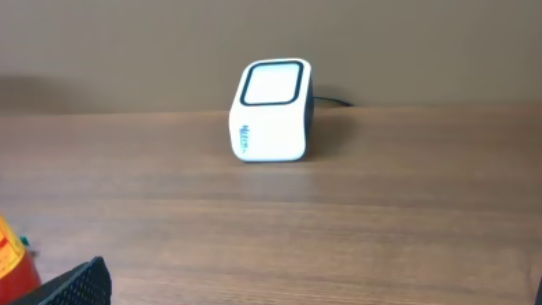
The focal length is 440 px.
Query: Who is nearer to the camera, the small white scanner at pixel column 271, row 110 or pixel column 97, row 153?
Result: the small white scanner at pixel column 271, row 110
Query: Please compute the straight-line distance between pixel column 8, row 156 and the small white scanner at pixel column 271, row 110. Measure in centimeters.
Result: around 39.6cm
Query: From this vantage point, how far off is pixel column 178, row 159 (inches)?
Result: around 22.6in
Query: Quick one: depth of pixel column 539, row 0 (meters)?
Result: around 0.494m
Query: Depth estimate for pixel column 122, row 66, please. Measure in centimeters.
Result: around 70.9cm
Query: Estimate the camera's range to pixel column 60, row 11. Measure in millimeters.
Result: around 689mm
